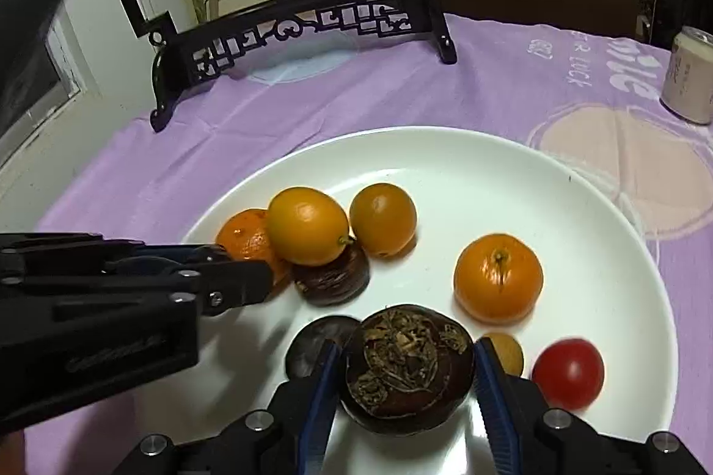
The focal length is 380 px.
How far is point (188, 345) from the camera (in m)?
0.074
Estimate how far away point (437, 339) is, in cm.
11.0
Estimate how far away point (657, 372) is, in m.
0.124
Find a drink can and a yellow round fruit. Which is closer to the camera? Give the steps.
Drink can: pixel (698, 68), depth ≈ 24.0 cm
Yellow round fruit: pixel (305, 223), depth ≈ 15.7 cm
Compare the depths: 15.7 < 24.0
Closer to the camera: yellow round fruit
